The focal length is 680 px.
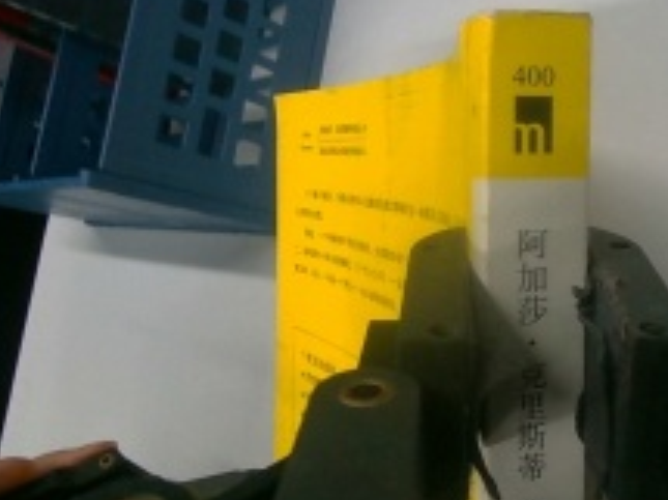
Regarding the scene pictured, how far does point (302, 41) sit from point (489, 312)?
26.3 cm

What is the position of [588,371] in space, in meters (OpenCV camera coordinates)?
(0.033, 0.016, 0.084)

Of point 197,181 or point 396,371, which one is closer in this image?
point 396,371

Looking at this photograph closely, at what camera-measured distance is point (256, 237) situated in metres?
0.35

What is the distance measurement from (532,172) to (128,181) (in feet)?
0.73

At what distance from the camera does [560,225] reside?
8.4cm

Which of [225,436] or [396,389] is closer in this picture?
[396,389]

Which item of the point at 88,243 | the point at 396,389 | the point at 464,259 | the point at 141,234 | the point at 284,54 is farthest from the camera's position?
the point at 88,243

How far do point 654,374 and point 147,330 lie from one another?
0.38 metres

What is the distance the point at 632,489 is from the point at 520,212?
3.6cm

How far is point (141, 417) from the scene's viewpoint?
1.355ft

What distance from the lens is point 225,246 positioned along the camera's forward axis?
1.223ft

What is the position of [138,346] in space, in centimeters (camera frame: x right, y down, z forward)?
(-11.3, 5.7, 43.1)

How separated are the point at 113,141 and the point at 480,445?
22.3cm

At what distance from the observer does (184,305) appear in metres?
0.40

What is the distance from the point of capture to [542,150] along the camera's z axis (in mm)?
83

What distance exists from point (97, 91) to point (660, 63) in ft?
0.87

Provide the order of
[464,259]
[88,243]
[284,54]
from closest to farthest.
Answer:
[464,259], [284,54], [88,243]

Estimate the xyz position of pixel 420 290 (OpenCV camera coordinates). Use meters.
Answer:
(0.011, 0.005, 0.087)

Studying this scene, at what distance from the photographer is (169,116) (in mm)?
290

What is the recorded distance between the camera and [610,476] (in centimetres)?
7.7

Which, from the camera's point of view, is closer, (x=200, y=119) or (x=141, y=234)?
(x=200, y=119)

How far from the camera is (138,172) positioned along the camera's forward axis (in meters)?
0.28
